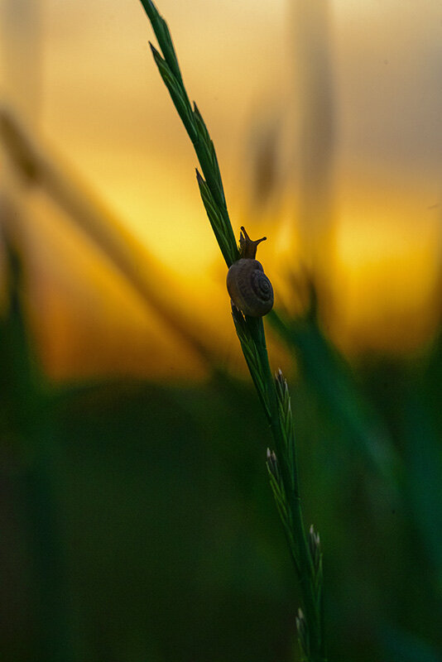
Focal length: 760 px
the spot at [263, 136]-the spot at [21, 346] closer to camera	the spot at [21, 346]
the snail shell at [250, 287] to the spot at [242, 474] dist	2.4 in
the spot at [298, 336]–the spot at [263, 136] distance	2.3 in
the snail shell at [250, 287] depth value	6.0 in
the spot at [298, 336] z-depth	6.5 in
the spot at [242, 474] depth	7.6 in
